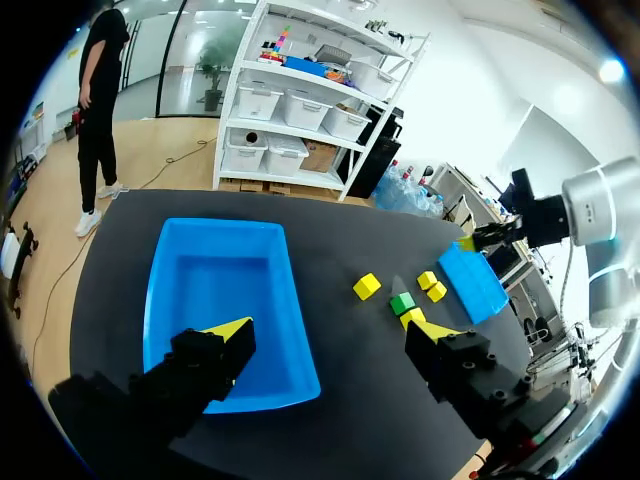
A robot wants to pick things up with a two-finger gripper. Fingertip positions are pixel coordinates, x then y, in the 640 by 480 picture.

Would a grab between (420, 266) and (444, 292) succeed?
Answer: No

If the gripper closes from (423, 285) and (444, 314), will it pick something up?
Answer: No

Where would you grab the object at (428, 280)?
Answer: [[418, 273], [439, 302]]

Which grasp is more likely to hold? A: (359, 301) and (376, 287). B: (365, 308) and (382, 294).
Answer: A

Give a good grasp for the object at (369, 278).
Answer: [[351, 274], [376, 304]]

